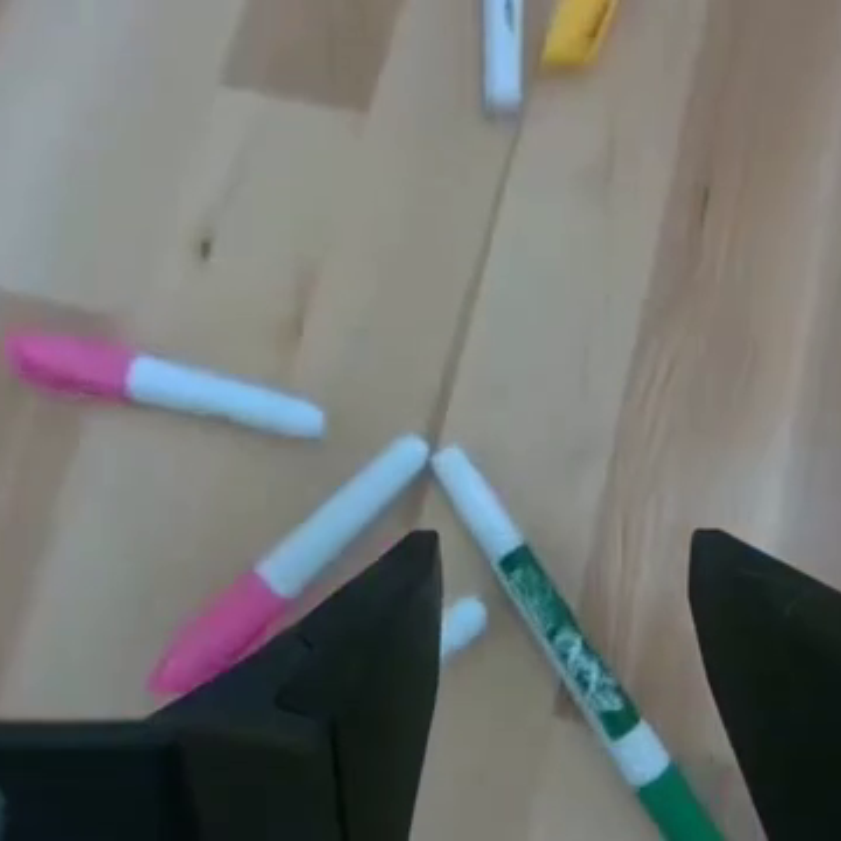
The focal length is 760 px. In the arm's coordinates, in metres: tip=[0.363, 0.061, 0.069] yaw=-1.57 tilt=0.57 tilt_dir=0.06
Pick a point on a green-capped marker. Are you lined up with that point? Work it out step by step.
Green-capped marker: at (561, 643)
Where the gripper would land: (550, 565)
Offset right in the image ≈ 0.002 m
Offset up in the image ≈ -0.018 m
Image right, in the arm's axes = (cos(yaw), sin(yaw)) = (cos(-1.57), sin(-1.57)) = (0.001, -1.000)
Image up, in the arm's axes = (-sin(yaw), cos(yaw)) = (1.000, 0.001)
Move = offset right · image right + offset up · image up = 0.002 · (0.001, -1.000) + (-0.018) · (1.000, 0.001) = (-0.018, -0.002) m
Target = tip + move = (0.363, 0.061) + (-0.018, -0.002) = (0.345, 0.059) m
Distance to move = √((-0.018)² + (-0.002)²) = 0.018 m
Lined up (within 0.02 m)? 0.018 < 0.02, so yes
